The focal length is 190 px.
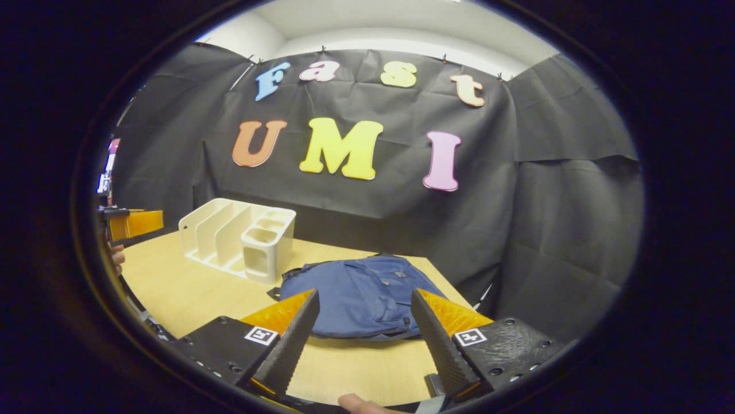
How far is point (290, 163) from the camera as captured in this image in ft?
2.668

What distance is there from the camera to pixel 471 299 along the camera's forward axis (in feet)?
2.736

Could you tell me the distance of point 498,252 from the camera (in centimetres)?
74.6

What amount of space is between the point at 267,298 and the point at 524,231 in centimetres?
97.9

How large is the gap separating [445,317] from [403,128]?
85.5 centimetres

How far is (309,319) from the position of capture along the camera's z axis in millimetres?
115

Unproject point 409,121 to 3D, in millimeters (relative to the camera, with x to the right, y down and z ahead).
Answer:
(213, -530, 726)

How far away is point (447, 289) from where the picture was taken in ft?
1.925

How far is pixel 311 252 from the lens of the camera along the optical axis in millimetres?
765

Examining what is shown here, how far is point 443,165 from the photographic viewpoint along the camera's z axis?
0.714m

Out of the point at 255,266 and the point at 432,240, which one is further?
the point at 432,240

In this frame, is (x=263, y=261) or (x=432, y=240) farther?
(x=432, y=240)

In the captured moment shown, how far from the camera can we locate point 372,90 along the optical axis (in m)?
0.715

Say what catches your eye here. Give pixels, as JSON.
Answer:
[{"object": "bookshelf", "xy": [238, 237]}, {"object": "schoolbag", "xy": [362, 296]}]

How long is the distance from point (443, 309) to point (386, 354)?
32.1 cm

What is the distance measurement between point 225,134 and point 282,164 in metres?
0.471

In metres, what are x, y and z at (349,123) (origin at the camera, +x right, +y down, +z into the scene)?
(-0.057, -0.527, 0.756)

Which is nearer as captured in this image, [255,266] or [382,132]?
[255,266]
